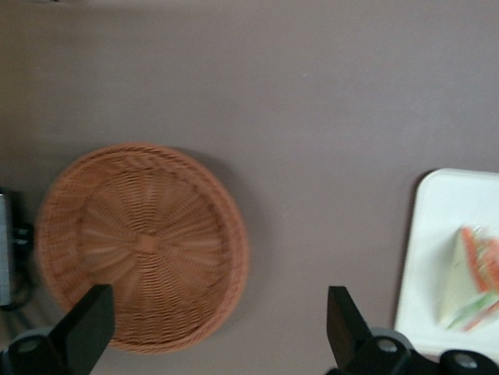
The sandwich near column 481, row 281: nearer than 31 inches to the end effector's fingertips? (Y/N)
Y
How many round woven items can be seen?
Just one
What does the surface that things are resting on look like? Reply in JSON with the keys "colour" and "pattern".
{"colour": "grey", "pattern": "plain"}
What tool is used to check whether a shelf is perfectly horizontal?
A spirit level
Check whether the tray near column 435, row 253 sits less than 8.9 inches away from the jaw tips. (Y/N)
N
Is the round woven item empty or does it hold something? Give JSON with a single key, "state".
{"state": "empty"}
